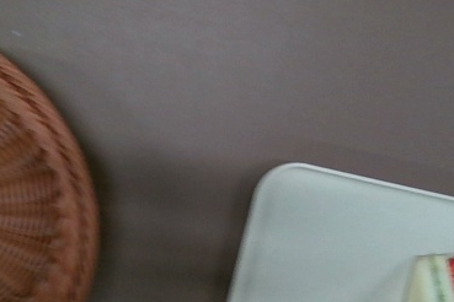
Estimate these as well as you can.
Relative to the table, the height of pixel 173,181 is 0 centimetres.
